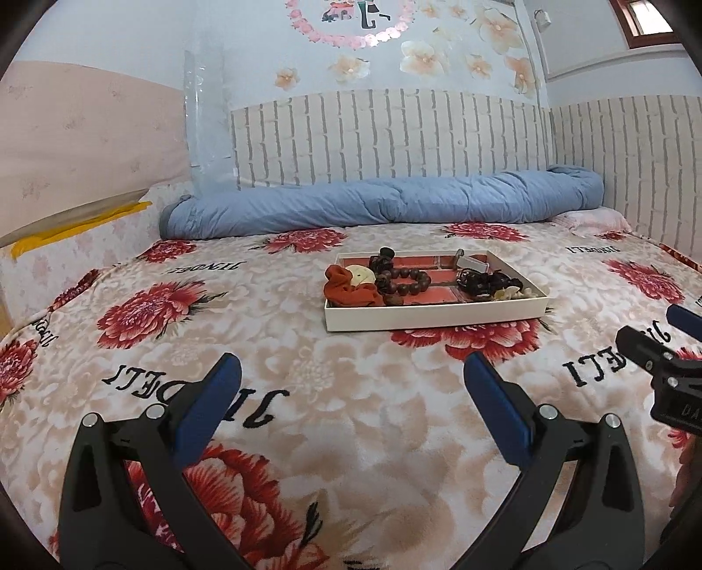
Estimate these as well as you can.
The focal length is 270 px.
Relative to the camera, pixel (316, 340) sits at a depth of 13 in.
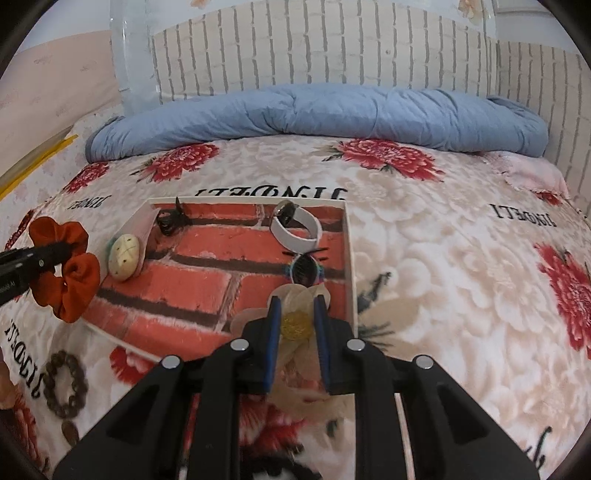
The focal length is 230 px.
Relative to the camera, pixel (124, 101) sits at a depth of 33 in.
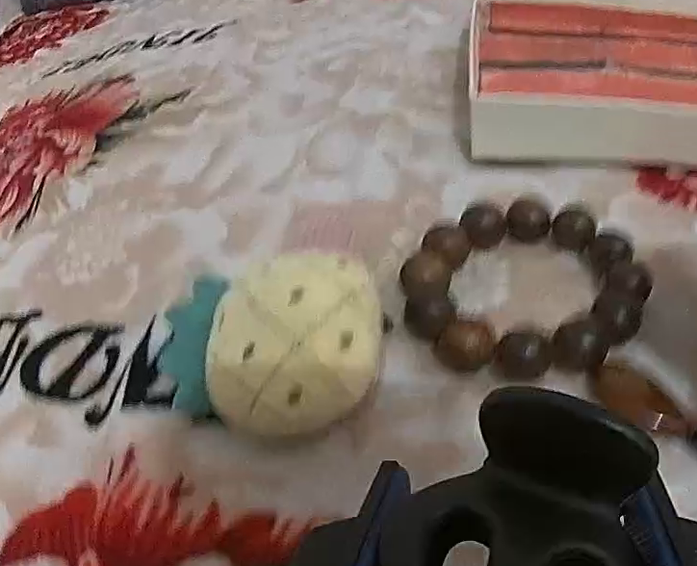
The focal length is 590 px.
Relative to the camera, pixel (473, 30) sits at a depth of 14 in.
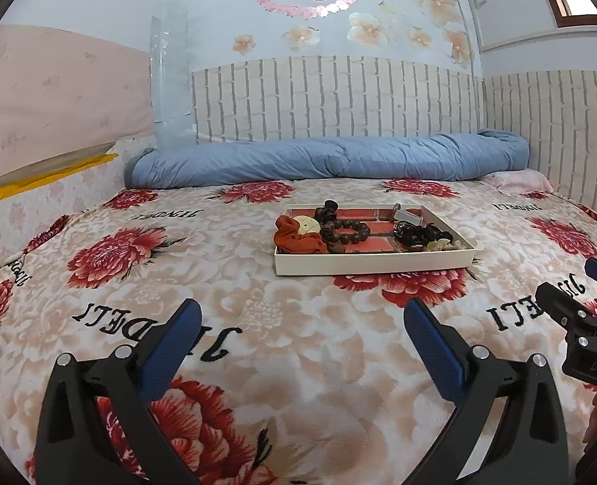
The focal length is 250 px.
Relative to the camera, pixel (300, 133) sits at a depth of 50 in.
